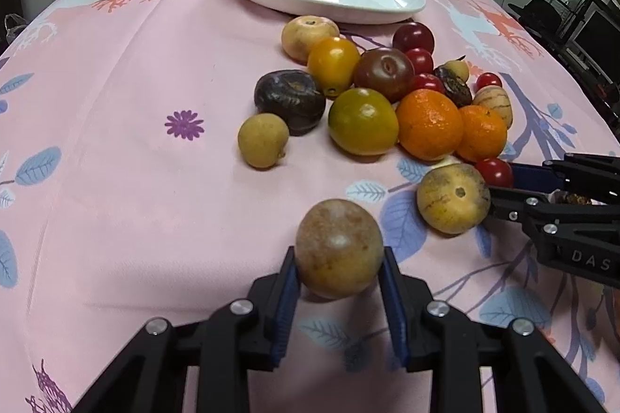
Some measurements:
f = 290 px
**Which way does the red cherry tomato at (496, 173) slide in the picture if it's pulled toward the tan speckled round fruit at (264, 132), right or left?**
left

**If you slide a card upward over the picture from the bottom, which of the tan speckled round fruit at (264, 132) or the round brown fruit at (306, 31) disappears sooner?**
the tan speckled round fruit

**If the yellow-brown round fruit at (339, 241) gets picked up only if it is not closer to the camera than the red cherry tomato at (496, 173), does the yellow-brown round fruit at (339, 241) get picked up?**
no

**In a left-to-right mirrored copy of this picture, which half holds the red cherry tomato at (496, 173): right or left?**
left

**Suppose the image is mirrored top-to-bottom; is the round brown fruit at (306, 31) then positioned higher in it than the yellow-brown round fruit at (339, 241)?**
no

